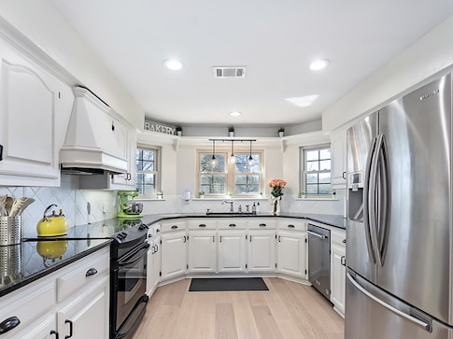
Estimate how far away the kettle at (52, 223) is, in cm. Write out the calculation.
Opposite edges: (52, 204), (52, 237)
Actual size ≈ 24.6 cm
Size in pixels = 237 − 204 = 33 px
Focal length ≈ 260 px
Depth = focal length × actual size ÷ size in pixels = 260 × 24.6 ÷ 33 = 193.8 cm
